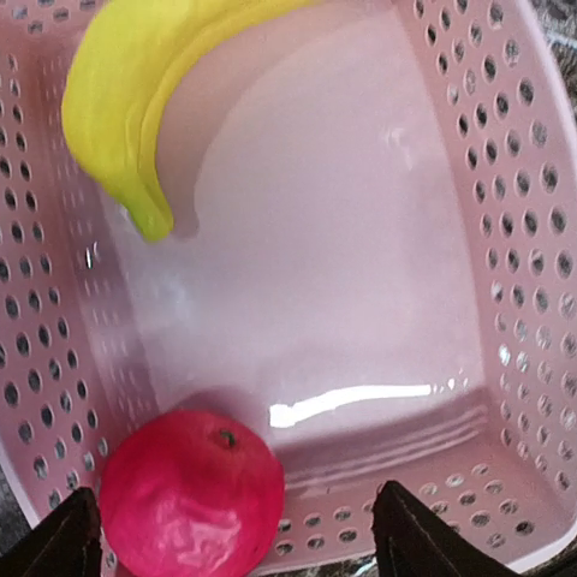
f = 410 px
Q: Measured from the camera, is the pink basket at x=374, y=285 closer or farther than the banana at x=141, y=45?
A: Farther.
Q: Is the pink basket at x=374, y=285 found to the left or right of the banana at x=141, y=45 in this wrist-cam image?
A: Right.
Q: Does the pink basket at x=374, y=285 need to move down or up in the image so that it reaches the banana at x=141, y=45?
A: Up.
